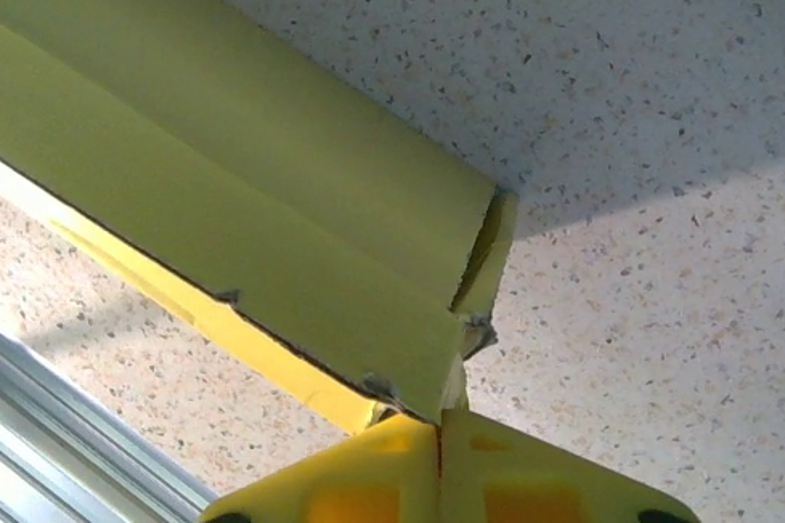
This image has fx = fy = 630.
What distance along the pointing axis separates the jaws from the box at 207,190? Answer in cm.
Still 2.7 cm.
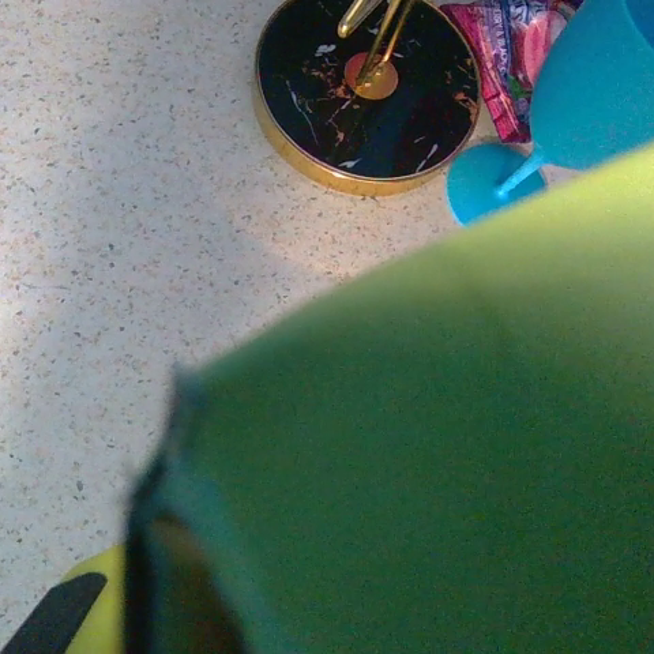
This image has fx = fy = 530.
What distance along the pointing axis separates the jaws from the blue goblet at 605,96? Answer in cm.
Still 17.7 cm.
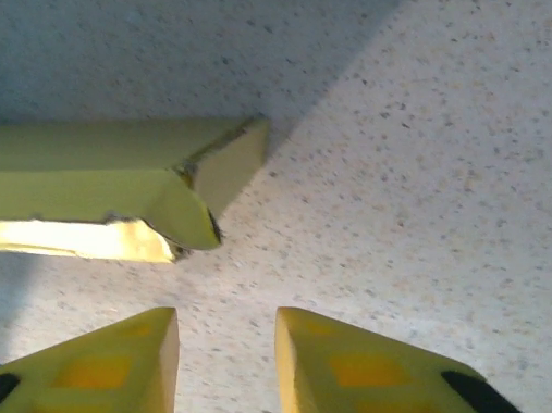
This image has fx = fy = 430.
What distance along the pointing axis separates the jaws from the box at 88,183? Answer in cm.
Still 5.1 cm.
